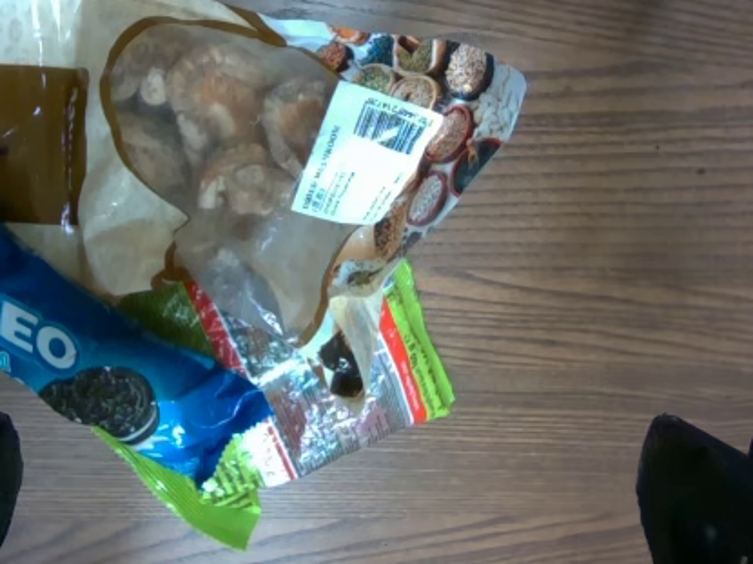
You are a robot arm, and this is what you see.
(1) Are your fingers closer to the green packet at [322, 427] or the blue Oreo biscuit pack at [124, 383]?
Solution: the blue Oreo biscuit pack
